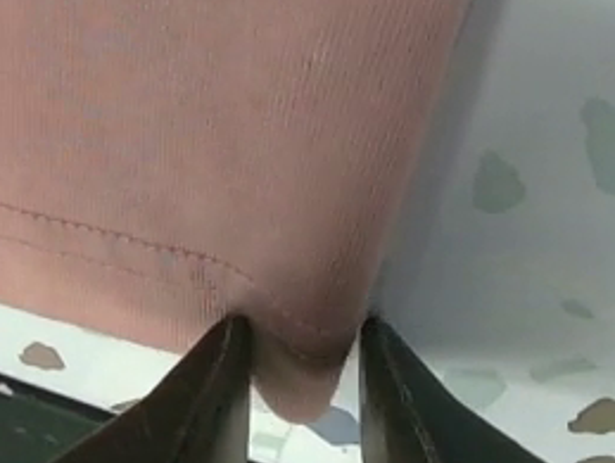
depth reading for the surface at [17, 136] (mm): 128
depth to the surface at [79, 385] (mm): 187
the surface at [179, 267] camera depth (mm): 137
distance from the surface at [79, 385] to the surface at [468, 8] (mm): 120
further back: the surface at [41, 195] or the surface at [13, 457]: surface at [13, 457]
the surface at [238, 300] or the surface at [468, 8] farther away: surface at [238, 300]
